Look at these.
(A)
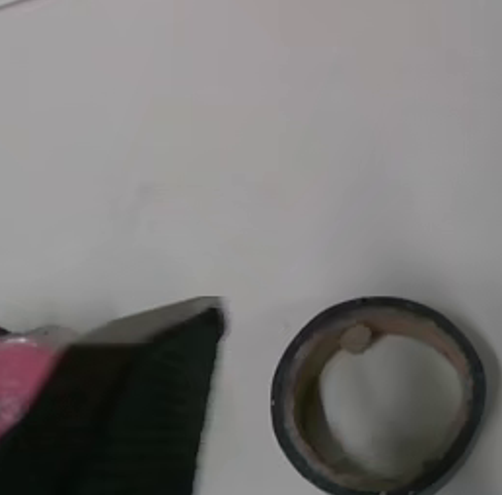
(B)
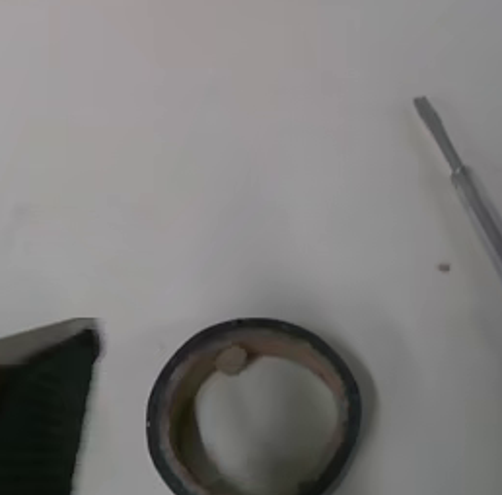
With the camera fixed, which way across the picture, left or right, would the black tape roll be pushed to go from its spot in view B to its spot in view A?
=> right
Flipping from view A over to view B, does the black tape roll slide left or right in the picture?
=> left
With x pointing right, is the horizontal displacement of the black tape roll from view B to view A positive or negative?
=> positive
